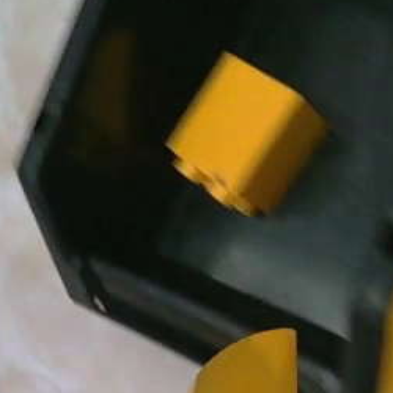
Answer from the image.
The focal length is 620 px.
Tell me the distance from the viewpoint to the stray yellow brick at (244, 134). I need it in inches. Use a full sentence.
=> The stray yellow brick at (244, 134) lies at roughly 8.0 in from the camera.
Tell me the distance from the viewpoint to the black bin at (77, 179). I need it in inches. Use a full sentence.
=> The black bin at (77, 179) lies at roughly 7.9 in from the camera.
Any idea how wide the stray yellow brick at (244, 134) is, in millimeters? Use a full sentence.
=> The stray yellow brick at (244, 134) is approximately 44 mm in width.
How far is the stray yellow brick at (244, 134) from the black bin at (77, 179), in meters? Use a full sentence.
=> Measured point to point, the stray yellow brick at (244, 134) and the black bin at (77, 179) are 0.056 m apart.
